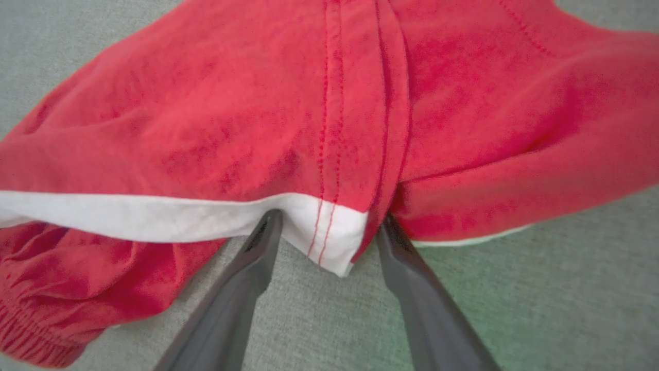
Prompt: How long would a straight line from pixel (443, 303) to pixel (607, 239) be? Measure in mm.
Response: 60

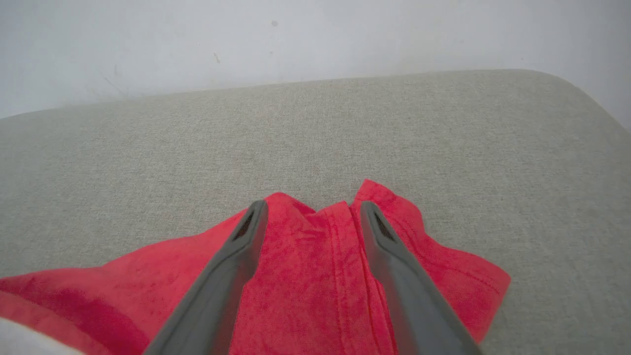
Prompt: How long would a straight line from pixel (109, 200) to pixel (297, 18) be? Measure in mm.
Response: 381

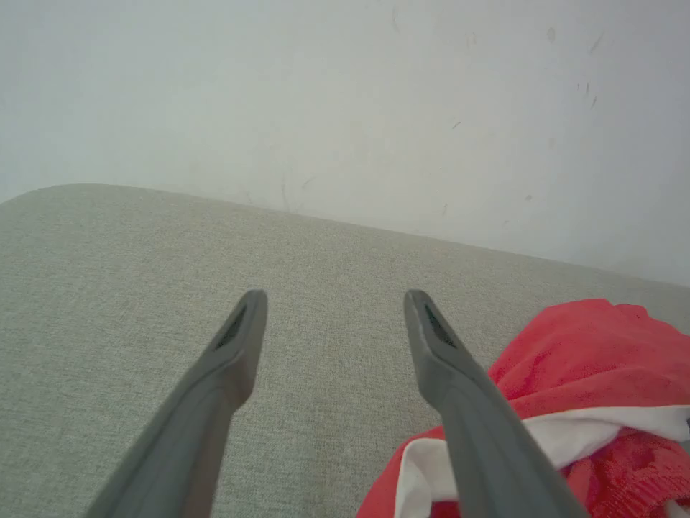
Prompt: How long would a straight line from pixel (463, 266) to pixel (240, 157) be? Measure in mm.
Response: 384

